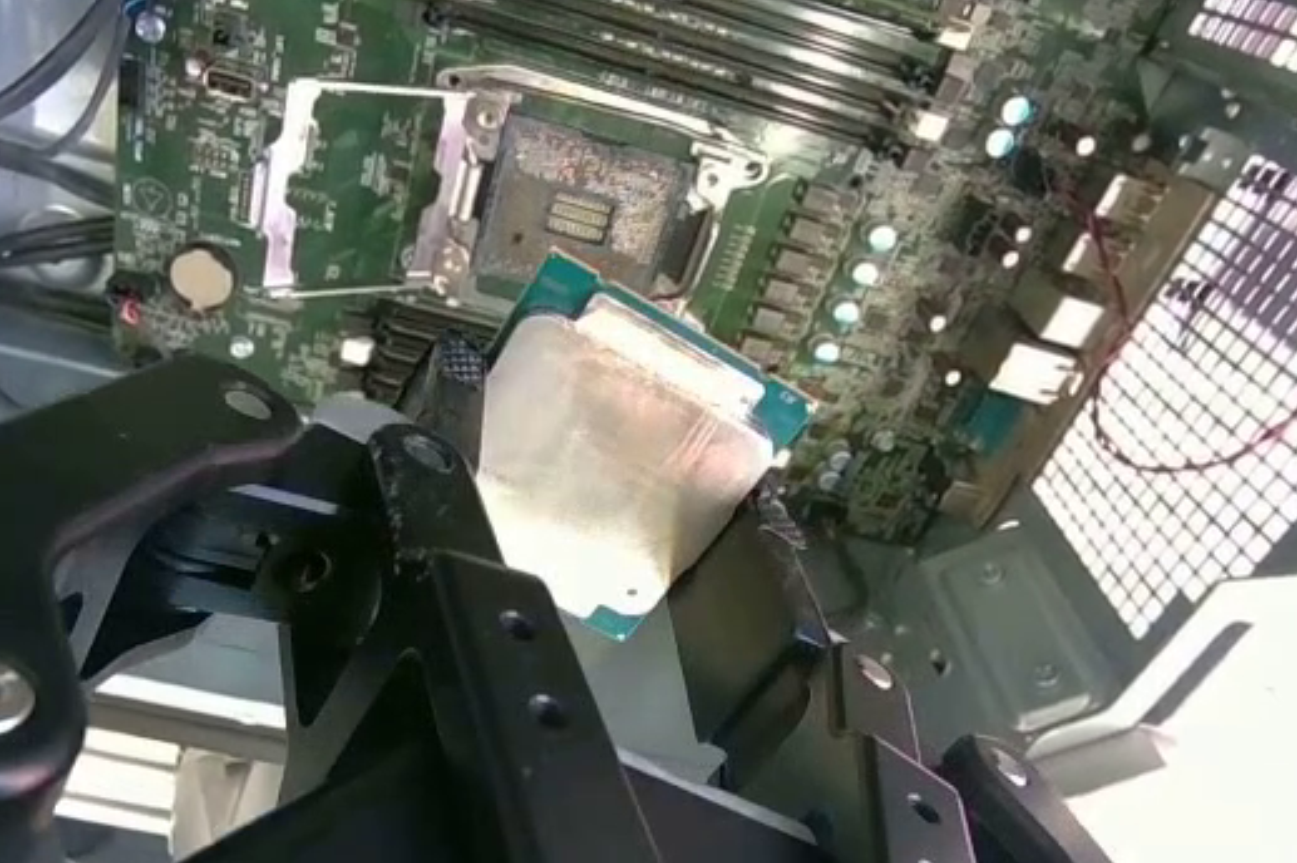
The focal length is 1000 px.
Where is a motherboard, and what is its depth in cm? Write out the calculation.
Position in the image: (819, 136)
Edges: (119, 233), (1077, 233)
Span in the image = 1077 − 119 = 958 px
Physical span ≈ 30.0 cm
Depth = focal length × physical span ÷ span in the image = 1000 × 30.0 ÷ 958 = 31.3 cm
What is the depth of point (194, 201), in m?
0.313
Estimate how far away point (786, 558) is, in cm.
13.7
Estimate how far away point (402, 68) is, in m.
0.289
